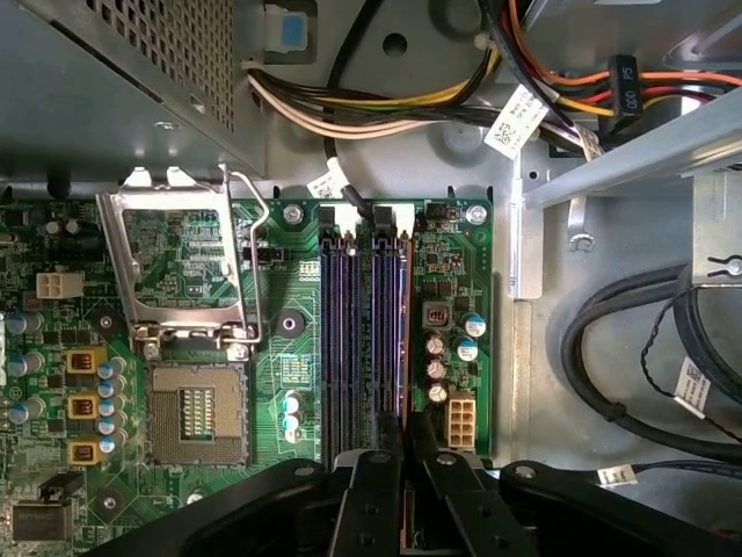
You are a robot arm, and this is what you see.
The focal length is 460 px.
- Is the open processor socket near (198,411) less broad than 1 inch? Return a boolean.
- False
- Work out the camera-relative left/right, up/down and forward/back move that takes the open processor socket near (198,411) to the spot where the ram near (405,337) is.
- Right: 3.2 inches, up: 1.2 inches, back: 0.5 inches.
